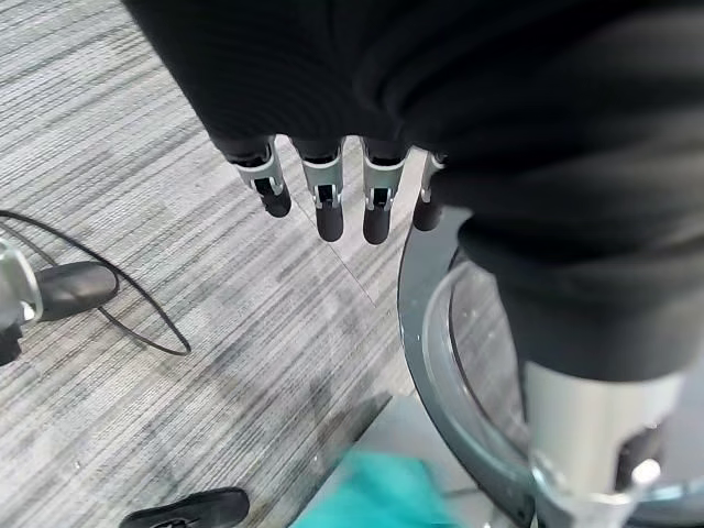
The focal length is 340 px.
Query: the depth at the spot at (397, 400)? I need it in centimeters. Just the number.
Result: 61.5
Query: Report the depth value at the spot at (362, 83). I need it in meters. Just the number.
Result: 0.062
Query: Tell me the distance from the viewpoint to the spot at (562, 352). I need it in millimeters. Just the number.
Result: 70
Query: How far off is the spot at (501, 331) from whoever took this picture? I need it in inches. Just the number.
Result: 13.8
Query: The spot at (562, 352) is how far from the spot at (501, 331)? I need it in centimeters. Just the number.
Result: 30.2
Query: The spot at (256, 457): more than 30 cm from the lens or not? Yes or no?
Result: Yes
